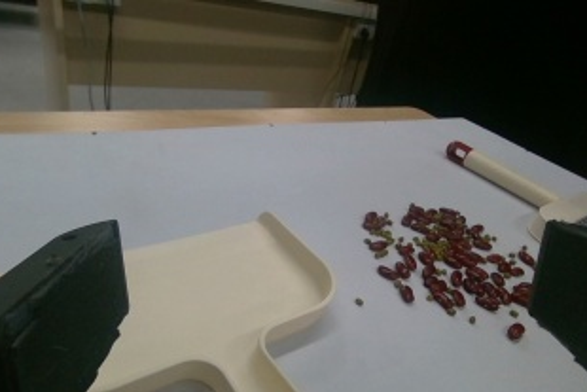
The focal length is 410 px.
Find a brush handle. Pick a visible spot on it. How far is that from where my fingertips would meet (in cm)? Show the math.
Where the fingertips would meet: pixel (320, 234), depth ≈ 11.2 cm
Brush handle: pixel (461, 154), depth ≈ 52.2 cm
Forward = object depth − fingertip depth = 52.2 − 11.2 = 41.0 cm
Right of the fingertips ≈ 21.5 cm
Down from the fingertips ≈ -9.5 cm
Total distance = √(forward² + right² + down²) = √(41.0² + 21.5² + (-9.5)²) = 47.3 cm
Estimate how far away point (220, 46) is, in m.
1.544
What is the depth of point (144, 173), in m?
0.345
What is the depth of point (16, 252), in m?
0.241
